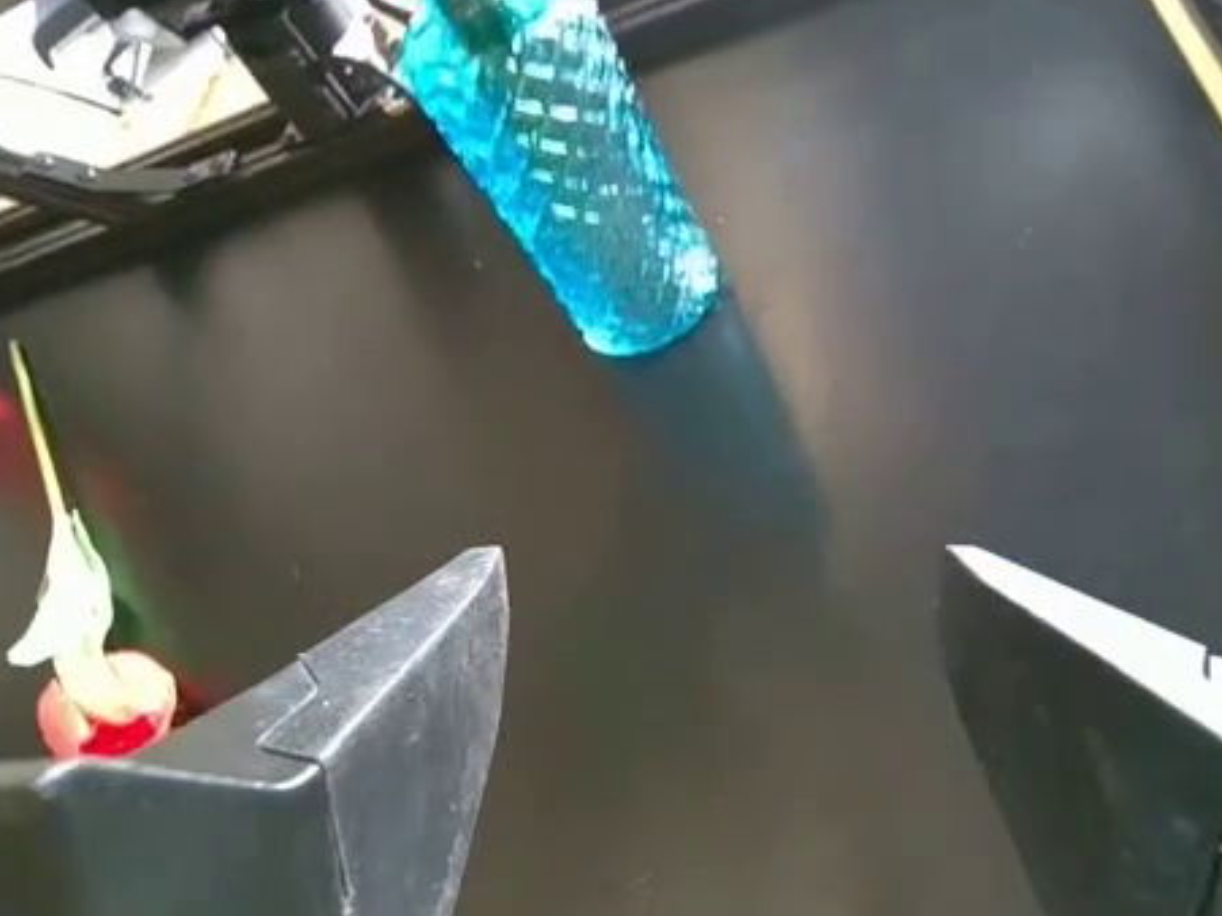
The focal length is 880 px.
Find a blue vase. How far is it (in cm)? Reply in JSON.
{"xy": [513, 71], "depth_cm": 22.7}
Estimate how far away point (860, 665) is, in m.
0.215
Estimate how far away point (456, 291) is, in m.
0.362
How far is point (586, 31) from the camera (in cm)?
23.0
